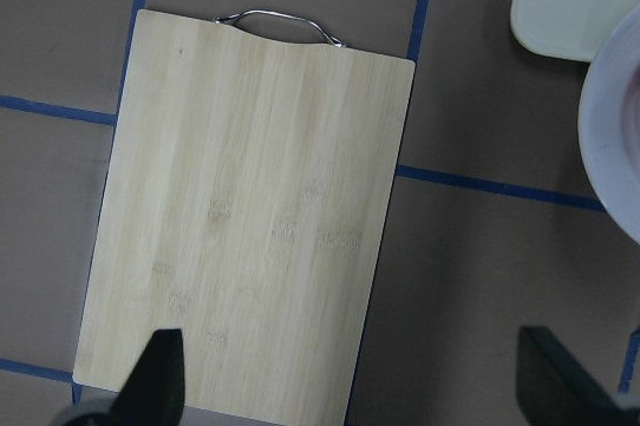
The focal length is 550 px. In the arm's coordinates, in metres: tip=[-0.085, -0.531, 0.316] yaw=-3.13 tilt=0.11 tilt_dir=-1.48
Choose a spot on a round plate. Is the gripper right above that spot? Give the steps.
Round plate: pixel (628, 146)
Spot straight below the gripper: (324, 210)
Error right in the picture ≈ 0.247 m
Error up in the picture ≈ 0.049 m
Picture right, in the arm's axes = (cos(yaw), sin(yaw)) = (cos(-3.13), sin(-3.13)) = (-1.000, -0.012)
Picture up, in the arm's axes = (-sin(yaw), cos(yaw)) = (0.012, -1.000)
Move = error right * picture right + error up * picture up = 0.247 * (-1.000, -0.012) + 0.049 * (0.012, -1.000) = (-0.246, -0.052) m
New position = tip + move = (-0.085, -0.531) + (-0.246, -0.052) = (-0.331, -0.583) m
Length of the move = sqrt((-0.246)^2 + (-0.052)^2) = 0.251 m
Lined up (within 0.02 m)? 0.251 >= 0.02, so no
